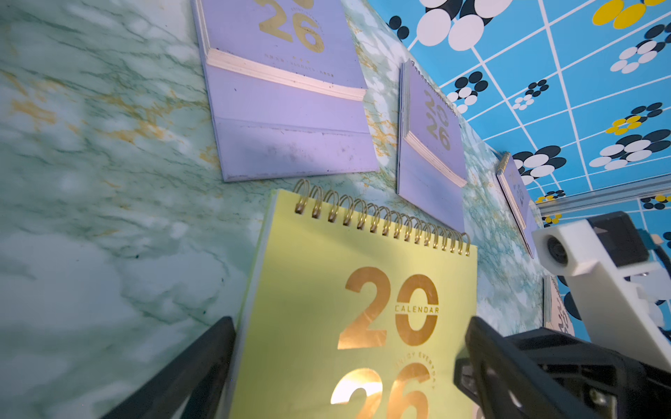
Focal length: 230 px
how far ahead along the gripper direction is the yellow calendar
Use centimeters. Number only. 2
